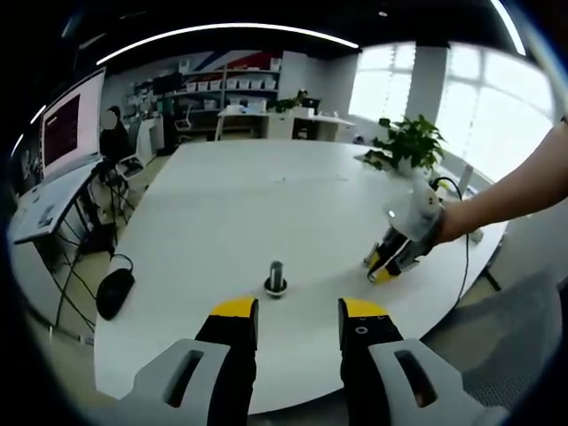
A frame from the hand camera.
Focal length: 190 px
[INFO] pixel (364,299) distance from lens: 11.4 inches
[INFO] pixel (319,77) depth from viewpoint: 174.5 inches
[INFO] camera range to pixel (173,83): 95.6 inches
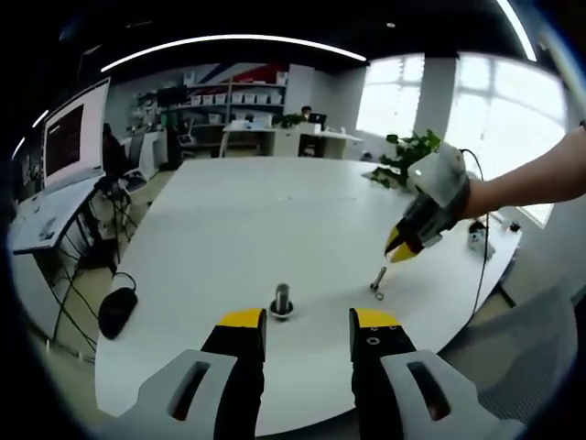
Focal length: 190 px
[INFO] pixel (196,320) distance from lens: 9.6 inches
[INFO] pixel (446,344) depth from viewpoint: 9.2 inches
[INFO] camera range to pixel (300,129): 118.6 inches
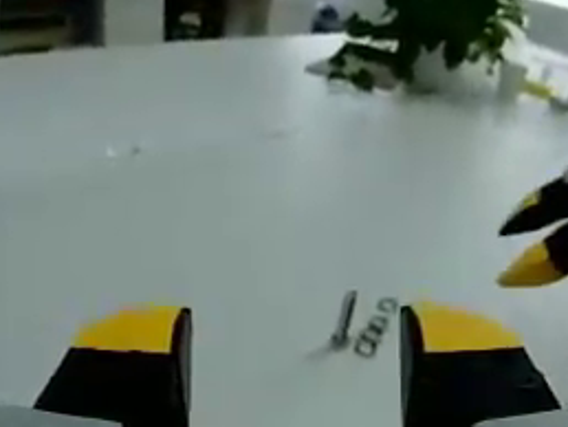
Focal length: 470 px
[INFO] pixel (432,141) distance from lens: 30.0 inches
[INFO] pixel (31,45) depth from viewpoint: 135.5 inches
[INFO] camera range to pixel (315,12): 140.6 inches
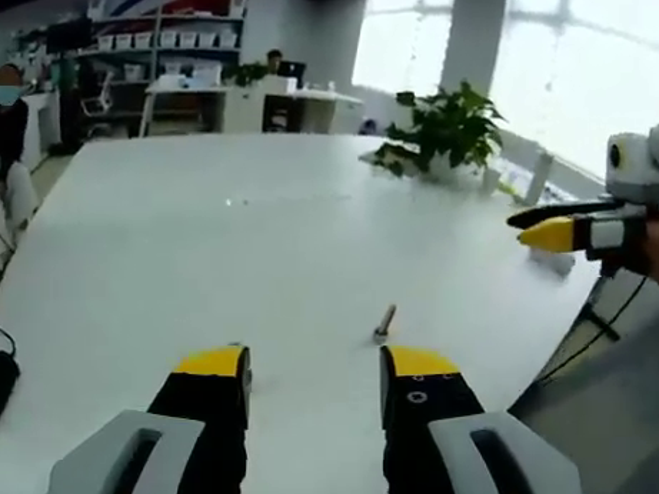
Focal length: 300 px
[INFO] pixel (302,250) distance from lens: 20.3 inches
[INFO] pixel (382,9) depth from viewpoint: 124.1 inches
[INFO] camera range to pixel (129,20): 122.9 inches
